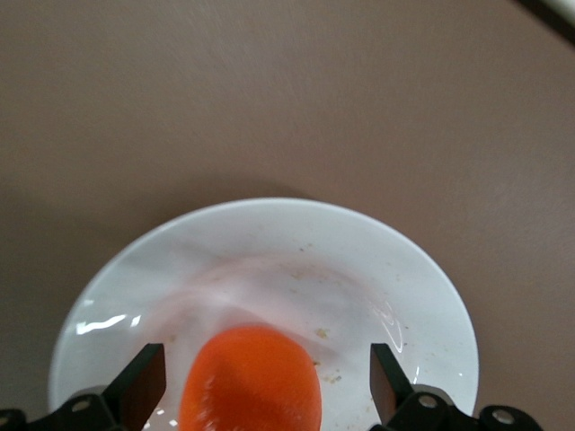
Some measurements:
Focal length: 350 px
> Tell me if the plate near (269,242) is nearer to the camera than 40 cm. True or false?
True
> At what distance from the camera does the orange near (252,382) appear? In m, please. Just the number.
0.166
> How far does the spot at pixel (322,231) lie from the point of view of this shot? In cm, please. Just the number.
17.4
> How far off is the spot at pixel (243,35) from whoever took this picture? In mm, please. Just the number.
172
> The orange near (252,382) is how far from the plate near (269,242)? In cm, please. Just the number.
6.8
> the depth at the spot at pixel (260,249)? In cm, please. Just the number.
18.4
